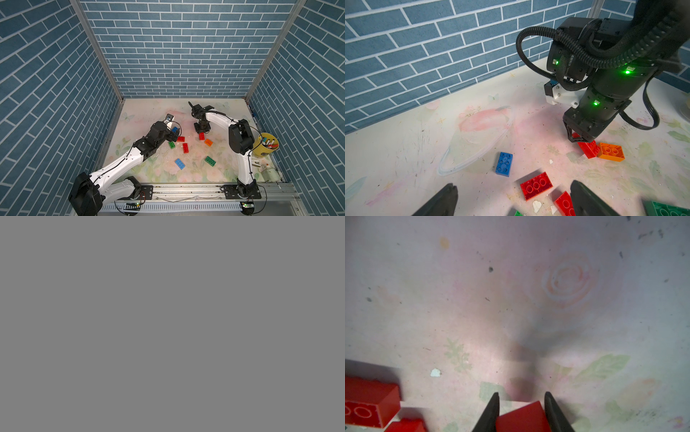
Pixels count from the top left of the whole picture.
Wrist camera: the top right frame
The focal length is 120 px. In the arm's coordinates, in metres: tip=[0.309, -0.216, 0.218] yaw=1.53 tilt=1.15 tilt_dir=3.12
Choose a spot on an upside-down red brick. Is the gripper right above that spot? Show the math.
Upside-down red brick: pixel (536, 185)
Going straight down, the gripper lands at: (517, 207)
Error right in the image: about 0.043 m
Error up in the image: about 0.035 m
Image right, in the arm's axes = (cos(yaw), sin(yaw)) = (cos(1.53), sin(1.53)) = (0.041, 0.999)
Image up, in the arm's axes = (-sin(yaw), cos(yaw)) = (-0.999, 0.041)
Move = error right * image right + error up * image up = 0.043 * (0.041, 0.999) + 0.035 * (-0.999, 0.041) = (-0.033, 0.044) m
Target = tip + move = (0.309, -0.216) + (-0.033, 0.044) = (0.276, -0.172) m
Distance to move = sqrt((-0.033)^2 + 0.044^2) = 0.055 m
Lined up (within 0.02 m)? 0.055 >= 0.02, so no
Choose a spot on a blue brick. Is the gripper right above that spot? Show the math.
Blue brick: pixel (504, 164)
Going straight down, the gripper lands at: (517, 207)
Error right in the image: about -0.031 m
Error up in the image: about 0.078 m
Image right, in the arm's axes = (cos(yaw), sin(yaw)) = (cos(1.53), sin(1.53)) = (0.041, 0.999)
Image up, in the arm's axes = (-sin(yaw), cos(yaw)) = (-0.999, 0.041)
Move = error right * image right + error up * image up = -0.031 * (0.041, 0.999) + 0.078 * (-0.999, 0.041) = (-0.079, -0.028) m
Target = tip + move = (0.309, -0.216) + (-0.079, -0.028) = (0.230, -0.244) m
Distance to move = sqrt((-0.079)^2 + (-0.028)^2) = 0.084 m
Lined up (within 0.02 m)? 0.084 >= 0.02, so no
